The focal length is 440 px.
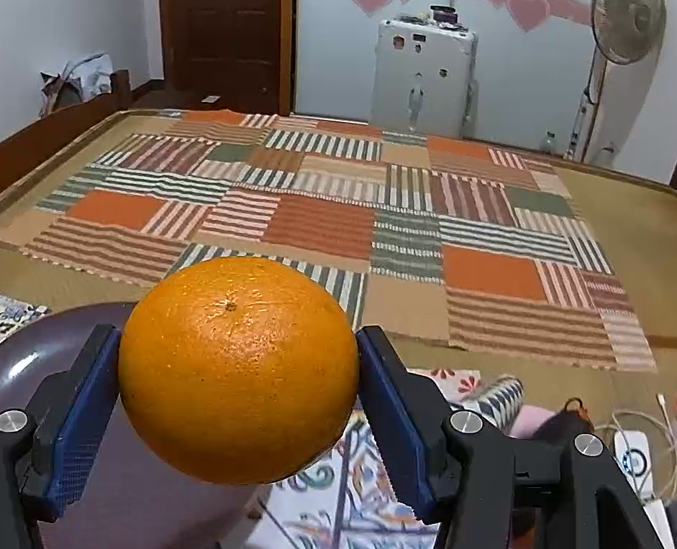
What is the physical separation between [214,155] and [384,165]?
0.40m

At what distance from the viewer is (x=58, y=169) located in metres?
0.86

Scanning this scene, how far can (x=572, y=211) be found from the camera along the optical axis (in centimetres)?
94.3

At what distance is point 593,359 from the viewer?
1.906 ft

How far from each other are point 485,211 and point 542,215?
15.2 centimetres

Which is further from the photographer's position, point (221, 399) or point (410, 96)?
point (410, 96)

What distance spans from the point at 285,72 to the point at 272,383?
6.650 ft

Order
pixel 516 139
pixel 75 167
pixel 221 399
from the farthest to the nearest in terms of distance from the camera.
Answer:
1. pixel 516 139
2. pixel 75 167
3. pixel 221 399

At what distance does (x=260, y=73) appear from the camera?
2451 millimetres

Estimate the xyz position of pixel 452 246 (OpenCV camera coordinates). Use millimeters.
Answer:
(203, -45, 772)

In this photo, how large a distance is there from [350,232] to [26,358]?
0.59 m

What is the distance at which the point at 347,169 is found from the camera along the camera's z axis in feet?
3.18

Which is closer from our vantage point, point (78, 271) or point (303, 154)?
point (78, 271)

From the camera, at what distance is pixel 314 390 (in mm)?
95

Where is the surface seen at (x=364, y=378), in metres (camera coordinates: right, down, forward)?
(0.007, 0.025, 0.108)

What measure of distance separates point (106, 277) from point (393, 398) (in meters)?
0.62

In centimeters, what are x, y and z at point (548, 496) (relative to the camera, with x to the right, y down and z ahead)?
(4.4, 4.4, 7.3)

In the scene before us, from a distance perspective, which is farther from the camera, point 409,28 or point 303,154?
point 409,28

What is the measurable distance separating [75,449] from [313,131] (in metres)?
1.15

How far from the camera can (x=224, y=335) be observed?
0.310 feet

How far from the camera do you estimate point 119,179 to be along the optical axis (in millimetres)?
846

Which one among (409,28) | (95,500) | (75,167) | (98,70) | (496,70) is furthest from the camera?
(496,70)

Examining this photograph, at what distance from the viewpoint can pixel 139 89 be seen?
93.97 inches
